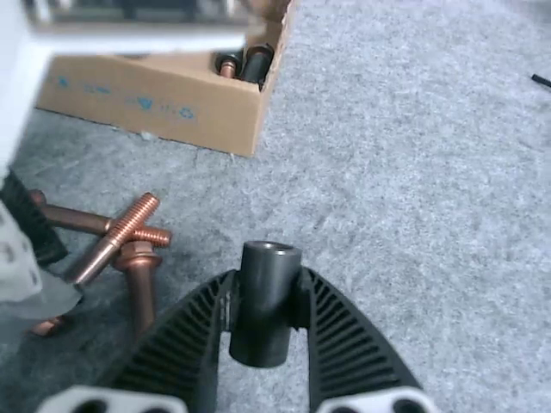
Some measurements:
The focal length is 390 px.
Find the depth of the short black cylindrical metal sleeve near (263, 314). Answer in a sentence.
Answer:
That's 0.122 m.
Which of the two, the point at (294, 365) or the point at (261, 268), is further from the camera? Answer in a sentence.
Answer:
The point at (294, 365) is further away.
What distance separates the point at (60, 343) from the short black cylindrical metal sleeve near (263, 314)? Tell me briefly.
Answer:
Straight line: 0.099 m.
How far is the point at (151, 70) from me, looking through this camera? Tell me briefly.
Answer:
Looks like 0.191 m.
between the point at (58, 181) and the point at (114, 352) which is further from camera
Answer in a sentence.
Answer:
The point at (58, 181) is further away.
